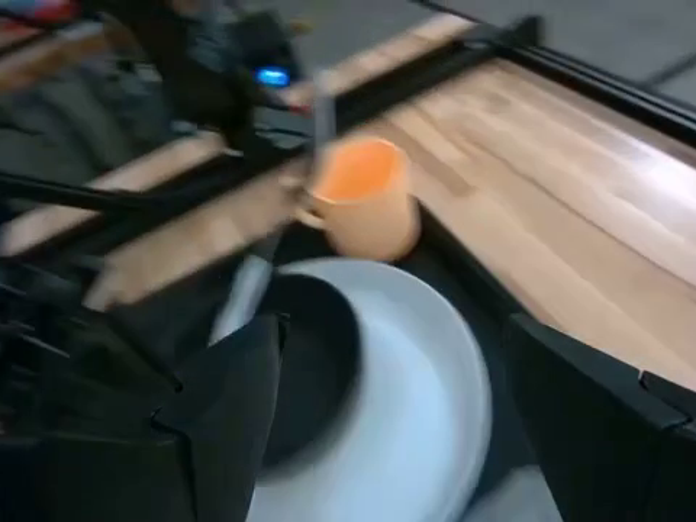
Is the point at (357, 34) nearer than 200 centimetres to the camera or not?
A. Yes B. No
B
Of the point at (18, 470) and the point at (282, 186), which one is farther from the camera?
A. the point at (282, 186) B. the point at (18, 470)
A
quick q: the point at (512, 35) farther from cam than the point at (392, 299)?
A. No B. Yes
B
What depth does the camera see the point at (503, 266) at?
A. 40.9 centimetres B. 18.7 centimetres
A
Estimate the camera's range to the point at (651, 274).
A. 73.0 centimetres B. 36.6 centimetres C. 290.9 centimetres D. 145.7 centimetres
B
